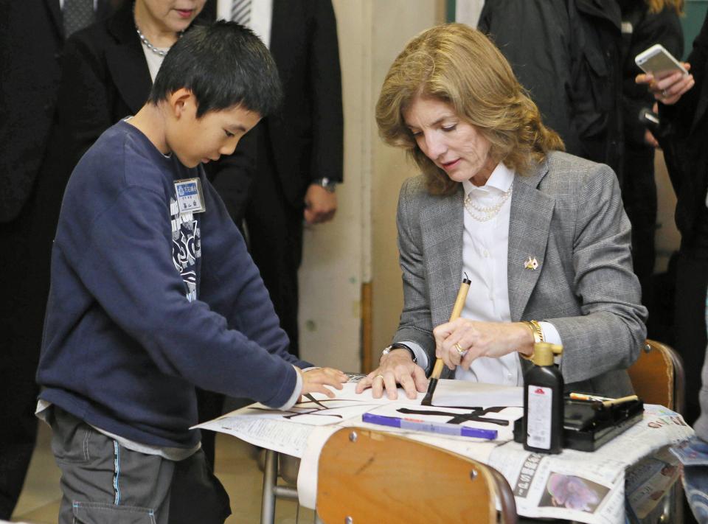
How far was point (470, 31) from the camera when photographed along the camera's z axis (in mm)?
2182

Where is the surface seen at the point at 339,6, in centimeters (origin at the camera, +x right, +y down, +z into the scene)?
(-6, -110, 389)

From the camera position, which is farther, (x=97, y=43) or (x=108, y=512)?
(x=97, y=43)

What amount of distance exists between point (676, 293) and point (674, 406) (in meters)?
0.74

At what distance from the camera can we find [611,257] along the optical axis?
81.4 inches

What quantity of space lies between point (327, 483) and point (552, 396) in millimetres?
385

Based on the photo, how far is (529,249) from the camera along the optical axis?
2.12 meters

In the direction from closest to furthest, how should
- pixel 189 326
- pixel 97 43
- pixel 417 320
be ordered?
pixel 189 326, pixel 417 320, pixel 97 43

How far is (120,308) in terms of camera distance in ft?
5.42

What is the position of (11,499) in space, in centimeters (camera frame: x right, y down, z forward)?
(-118, 82, 313)

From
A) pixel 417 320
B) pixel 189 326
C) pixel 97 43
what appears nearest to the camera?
pixel 189 326

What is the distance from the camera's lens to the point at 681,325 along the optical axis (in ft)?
8.98

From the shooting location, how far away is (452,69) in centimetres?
210

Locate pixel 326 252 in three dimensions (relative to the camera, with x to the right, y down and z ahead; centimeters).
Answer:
(-12, -4, 405)

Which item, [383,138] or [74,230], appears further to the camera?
[383,138]

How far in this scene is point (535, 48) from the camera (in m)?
2.83

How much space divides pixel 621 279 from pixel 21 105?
2.12m

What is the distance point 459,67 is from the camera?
2104mm

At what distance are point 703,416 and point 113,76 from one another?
2118mm

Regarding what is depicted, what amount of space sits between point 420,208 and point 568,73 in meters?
0.84

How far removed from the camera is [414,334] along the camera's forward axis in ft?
7.41

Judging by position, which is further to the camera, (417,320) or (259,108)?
(417,320)

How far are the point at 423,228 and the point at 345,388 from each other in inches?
20.6
